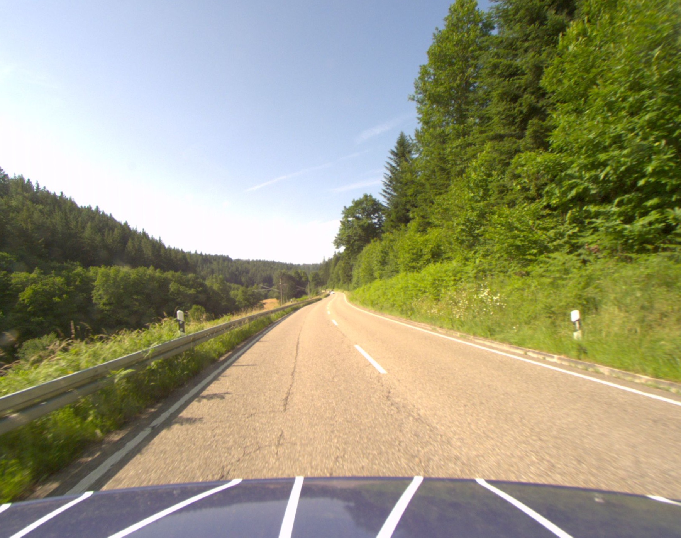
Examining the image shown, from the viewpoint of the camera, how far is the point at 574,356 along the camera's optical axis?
7.93 meters

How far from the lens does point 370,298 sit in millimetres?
39401

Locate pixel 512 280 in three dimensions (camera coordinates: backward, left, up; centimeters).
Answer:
(-1490, -667, -54)

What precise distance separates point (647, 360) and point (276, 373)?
22.1 feet

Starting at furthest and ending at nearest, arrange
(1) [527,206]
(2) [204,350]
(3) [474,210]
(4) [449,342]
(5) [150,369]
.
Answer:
(3) [474,210]
(1) [527,206]
(4) [449,342]
(2) [204,350]
(5) [150,369]

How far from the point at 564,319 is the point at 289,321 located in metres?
16.1

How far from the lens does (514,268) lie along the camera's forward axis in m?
15.1

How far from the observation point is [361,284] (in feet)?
211

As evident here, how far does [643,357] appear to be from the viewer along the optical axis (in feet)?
21.8

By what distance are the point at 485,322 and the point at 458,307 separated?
4.21 m

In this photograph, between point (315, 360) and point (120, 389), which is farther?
point (315, 360)

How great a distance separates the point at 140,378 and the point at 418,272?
23106 millimetres

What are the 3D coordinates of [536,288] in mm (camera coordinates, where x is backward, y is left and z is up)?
(-12128, -6168, -676)

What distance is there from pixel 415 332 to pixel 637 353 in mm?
8264

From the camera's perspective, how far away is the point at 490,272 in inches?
682

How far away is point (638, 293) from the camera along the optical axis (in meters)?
8.16

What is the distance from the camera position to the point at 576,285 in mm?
9767

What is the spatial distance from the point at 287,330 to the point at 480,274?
9.90 m

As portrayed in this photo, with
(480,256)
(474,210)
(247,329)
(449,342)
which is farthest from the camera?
(474,210)

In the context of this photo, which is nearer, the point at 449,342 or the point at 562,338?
the point at 562,338

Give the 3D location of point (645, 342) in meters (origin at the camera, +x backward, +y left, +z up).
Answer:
(-6.95, -5.42, -1.36)

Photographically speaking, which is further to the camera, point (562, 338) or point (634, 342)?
point (562, 338)

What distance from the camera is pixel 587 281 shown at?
10.1 m
